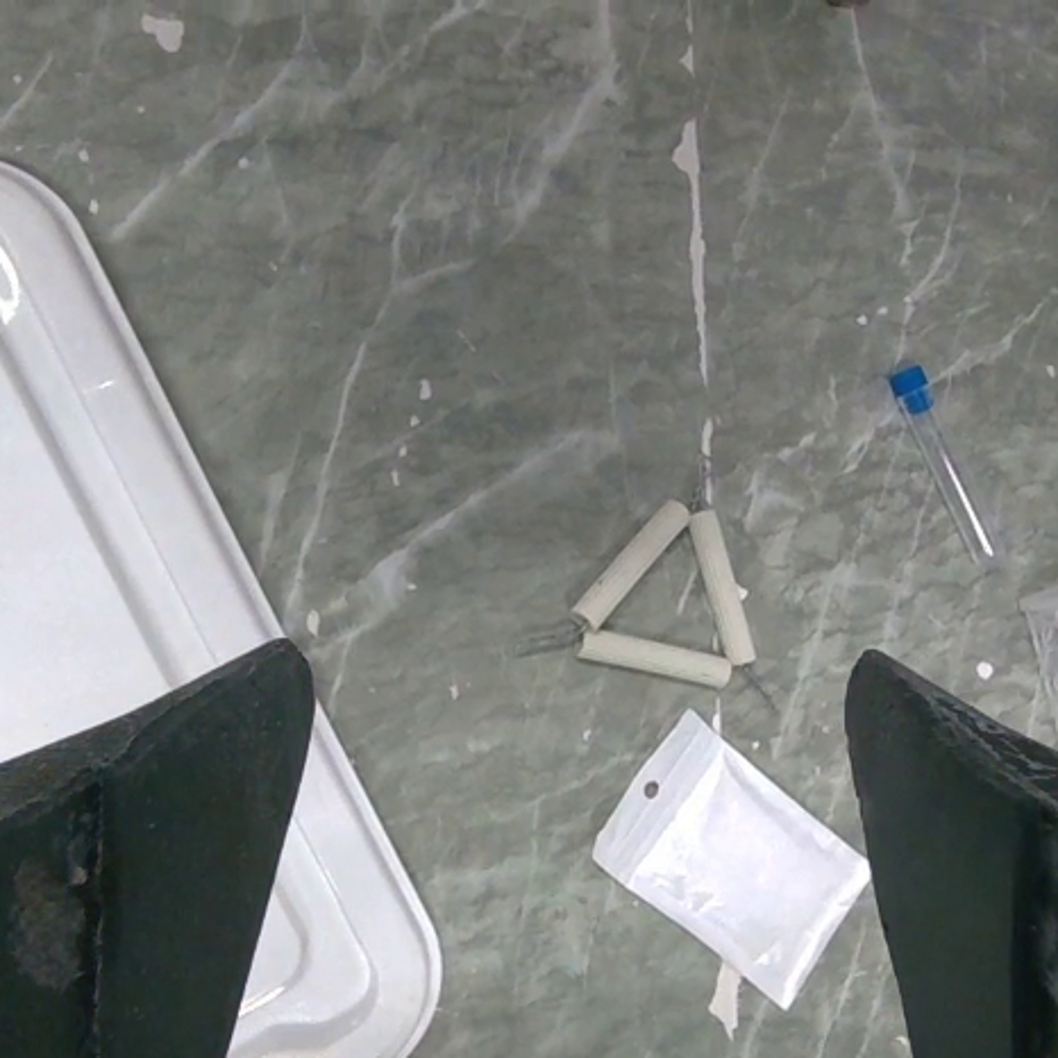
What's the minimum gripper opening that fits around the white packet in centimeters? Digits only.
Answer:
5.8
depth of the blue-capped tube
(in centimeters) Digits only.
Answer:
38.8
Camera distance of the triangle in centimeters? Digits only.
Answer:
33.0
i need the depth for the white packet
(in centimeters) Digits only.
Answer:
33.8
